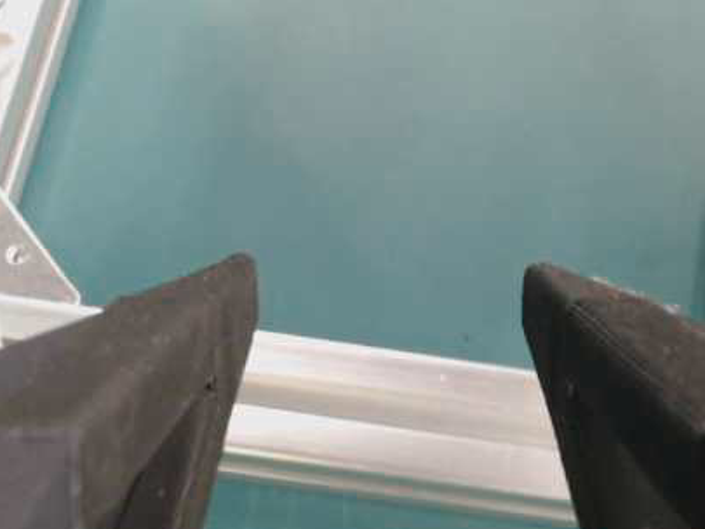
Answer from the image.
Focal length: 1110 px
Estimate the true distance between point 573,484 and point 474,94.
Roughly 20.0 centimetres in a straight line.
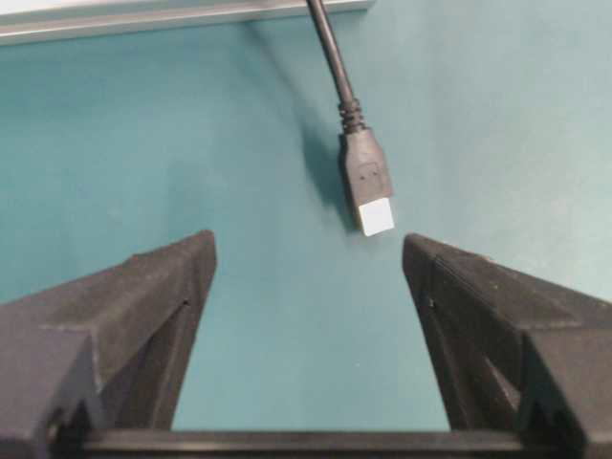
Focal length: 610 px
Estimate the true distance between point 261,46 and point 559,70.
Roughly 12.7 centimetres in a straight line.
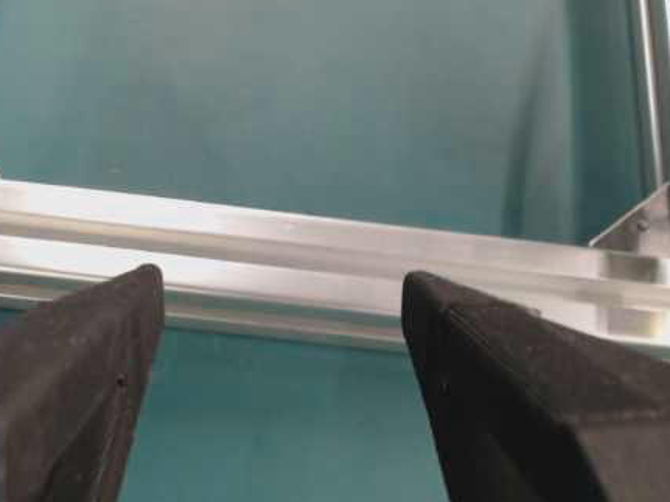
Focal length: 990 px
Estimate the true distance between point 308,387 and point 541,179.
Roughly 11.2 centimetres in a straight line.
